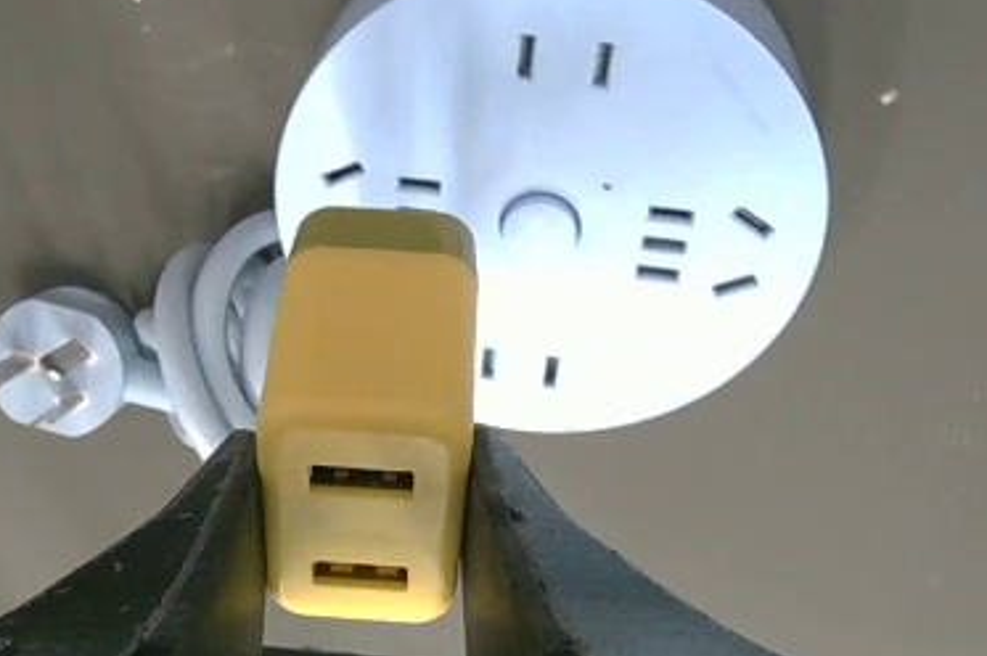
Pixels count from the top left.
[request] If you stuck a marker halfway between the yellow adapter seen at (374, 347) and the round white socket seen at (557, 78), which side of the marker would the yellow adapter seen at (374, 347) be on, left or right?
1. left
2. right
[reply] 1
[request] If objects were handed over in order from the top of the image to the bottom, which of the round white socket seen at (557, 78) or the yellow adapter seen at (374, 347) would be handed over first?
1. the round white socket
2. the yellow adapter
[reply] 1
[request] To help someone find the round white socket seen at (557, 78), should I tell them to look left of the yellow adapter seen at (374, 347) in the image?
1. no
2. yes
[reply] 1
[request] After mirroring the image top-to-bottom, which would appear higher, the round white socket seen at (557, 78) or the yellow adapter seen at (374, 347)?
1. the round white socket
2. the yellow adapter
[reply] 2
